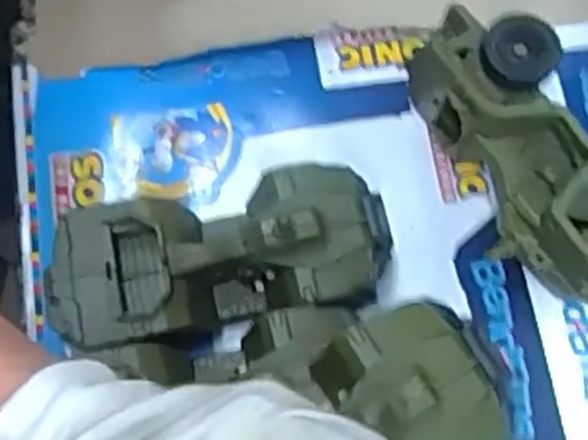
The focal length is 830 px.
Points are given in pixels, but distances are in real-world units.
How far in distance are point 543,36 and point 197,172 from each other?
0.22 meters

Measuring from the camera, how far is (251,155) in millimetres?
537

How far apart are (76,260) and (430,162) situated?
0.754 feet

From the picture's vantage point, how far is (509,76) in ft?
1.56

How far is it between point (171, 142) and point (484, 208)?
0.20 meters

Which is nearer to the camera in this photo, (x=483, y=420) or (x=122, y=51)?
(x=483, y=420)

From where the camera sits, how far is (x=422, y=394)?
348mm

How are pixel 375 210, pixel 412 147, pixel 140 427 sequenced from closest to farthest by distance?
1. pixel 140 427
2. pixel 375 210
3. pixel 412 147

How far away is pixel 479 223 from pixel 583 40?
0.15 m

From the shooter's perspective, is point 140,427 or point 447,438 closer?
point 140,427

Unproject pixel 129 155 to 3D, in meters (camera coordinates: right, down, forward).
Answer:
(-0.107, -0.042, 0.535)

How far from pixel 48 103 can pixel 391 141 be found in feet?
0.75

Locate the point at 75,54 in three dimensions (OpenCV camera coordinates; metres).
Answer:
(-0.157, -0.119, 0.589)

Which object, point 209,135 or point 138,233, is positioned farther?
point 209,135

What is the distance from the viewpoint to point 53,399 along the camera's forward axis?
0.28 meters

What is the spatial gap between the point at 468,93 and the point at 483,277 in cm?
11.7

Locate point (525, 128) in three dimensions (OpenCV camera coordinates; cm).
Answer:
(13.1, -5.2, 47.4)

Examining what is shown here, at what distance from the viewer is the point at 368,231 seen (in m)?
0.46

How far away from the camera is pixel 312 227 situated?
1.456 feet

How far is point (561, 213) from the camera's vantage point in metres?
0.44

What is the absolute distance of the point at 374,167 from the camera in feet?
1.74

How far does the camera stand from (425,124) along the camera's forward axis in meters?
0.54

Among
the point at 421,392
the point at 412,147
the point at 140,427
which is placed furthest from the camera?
the point at 412,147
